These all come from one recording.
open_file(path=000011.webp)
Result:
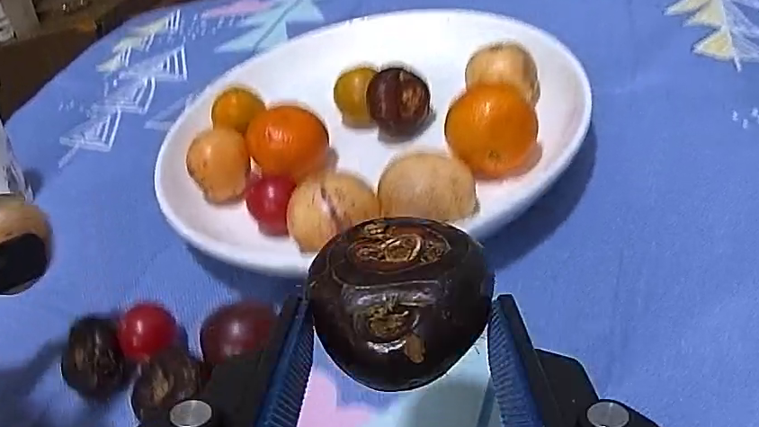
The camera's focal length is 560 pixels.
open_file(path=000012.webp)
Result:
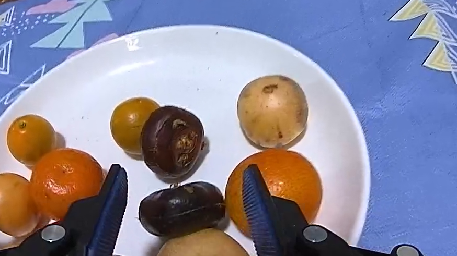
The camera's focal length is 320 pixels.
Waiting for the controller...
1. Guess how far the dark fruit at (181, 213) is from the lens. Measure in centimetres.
It's 13.5cm away.
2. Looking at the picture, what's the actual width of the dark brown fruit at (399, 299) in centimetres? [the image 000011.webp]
4.1cm or so.
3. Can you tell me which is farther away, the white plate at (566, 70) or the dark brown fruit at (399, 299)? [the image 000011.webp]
the white plate
